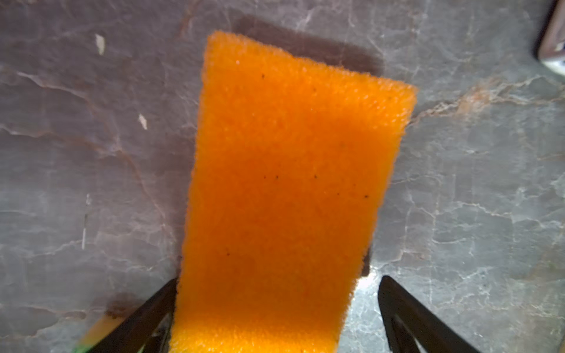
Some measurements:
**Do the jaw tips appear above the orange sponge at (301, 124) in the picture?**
no

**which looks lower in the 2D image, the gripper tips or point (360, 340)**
point (360, 340)

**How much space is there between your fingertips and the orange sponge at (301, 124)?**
73mm

